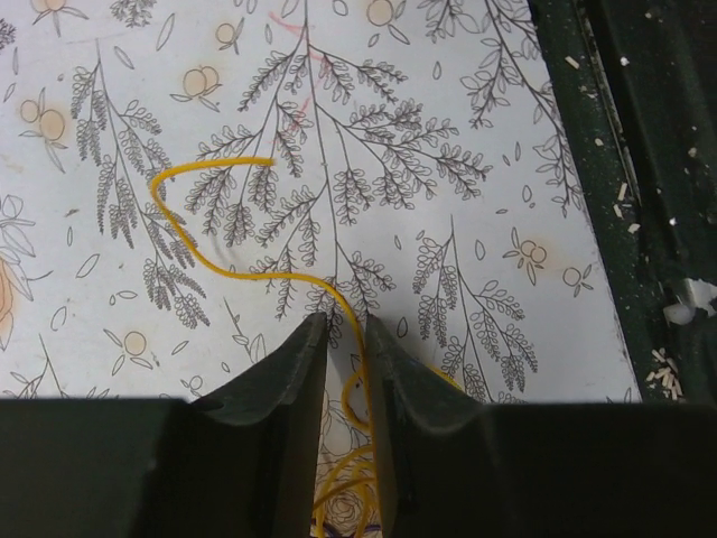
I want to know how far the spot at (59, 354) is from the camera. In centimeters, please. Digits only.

17.1

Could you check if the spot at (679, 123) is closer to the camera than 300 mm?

yes

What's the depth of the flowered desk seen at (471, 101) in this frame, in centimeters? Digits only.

14.4

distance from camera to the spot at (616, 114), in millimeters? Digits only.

144

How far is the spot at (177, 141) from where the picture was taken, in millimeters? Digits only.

159

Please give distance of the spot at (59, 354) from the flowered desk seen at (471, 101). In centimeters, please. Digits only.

18.0

